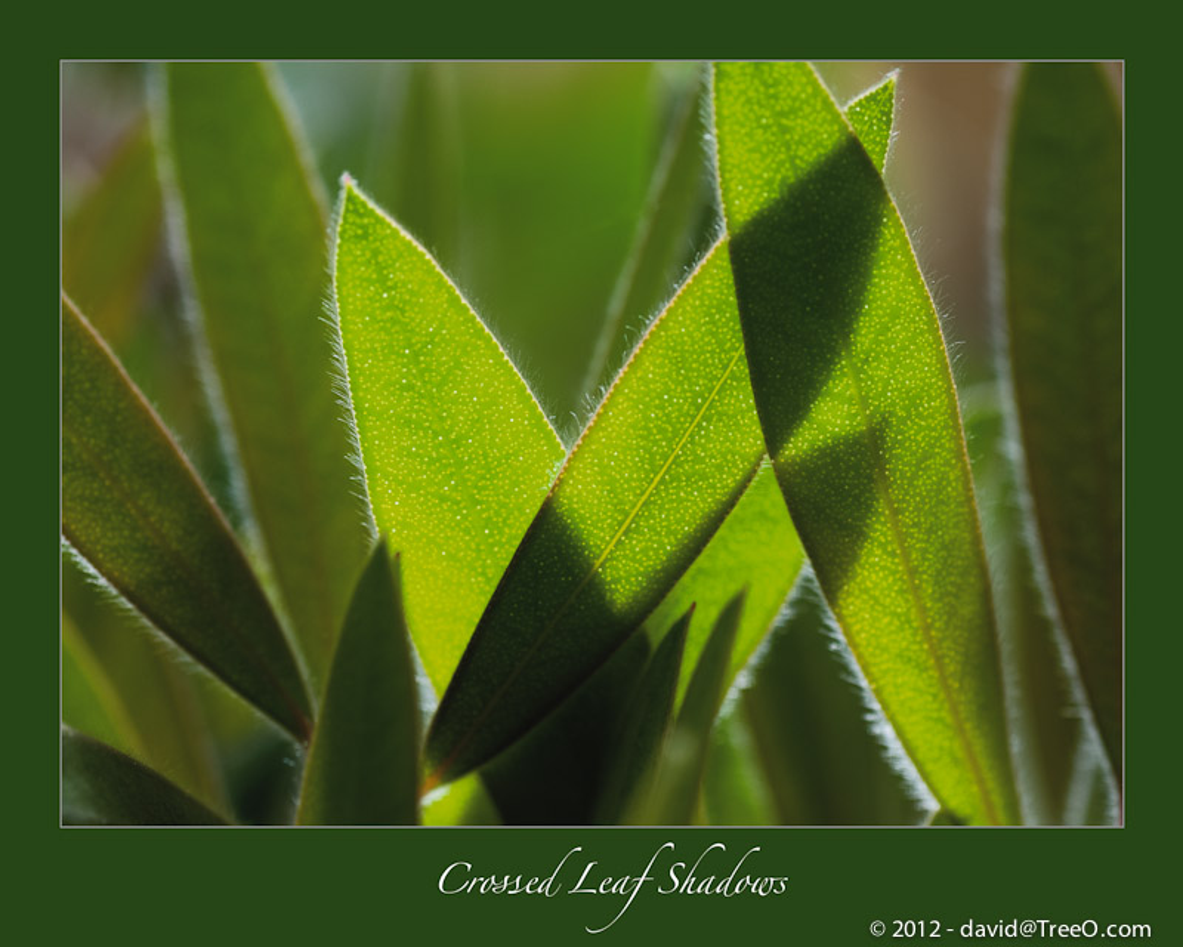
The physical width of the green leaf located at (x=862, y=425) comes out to 0.6 inches.
